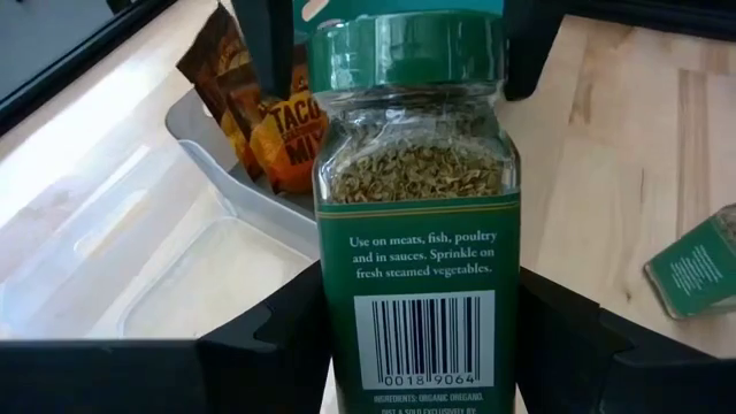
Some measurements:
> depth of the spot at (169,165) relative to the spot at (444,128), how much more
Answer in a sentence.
The additional distance from the camera to the spot at (169,165), beyond the spot at (444,128), is 0.278 m.
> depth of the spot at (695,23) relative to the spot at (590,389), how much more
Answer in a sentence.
The additional distance from the camera to the spot at (695,23), beyond the spot at (590,389), is 0.372 m.
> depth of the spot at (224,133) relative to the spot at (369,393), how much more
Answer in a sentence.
The additional distance from the camera to the spot at (224,133), beyond the spot at (369,393), is 0.195 m.
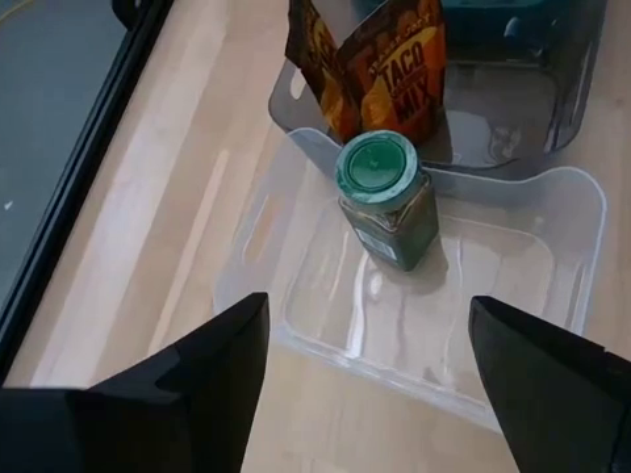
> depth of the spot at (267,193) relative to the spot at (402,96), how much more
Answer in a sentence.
The additional distance from the camera to the spot at (267,193), beyond the spot at (402,96), is 0.087 m.
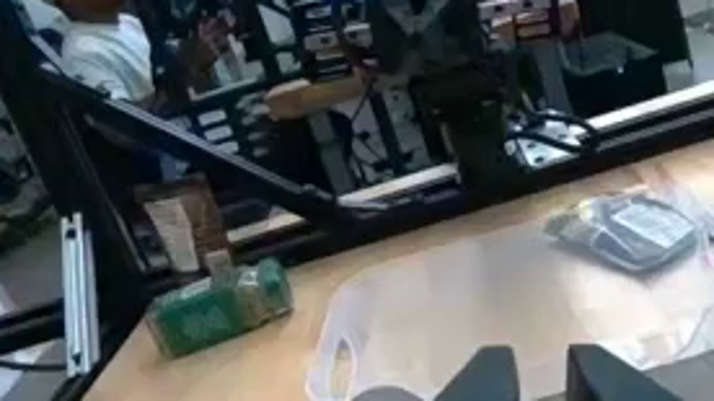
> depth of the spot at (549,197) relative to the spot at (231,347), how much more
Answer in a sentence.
The additional distance from the camera to the spot at (549,197), beyond the spot at (231,347), is 0.093 m.
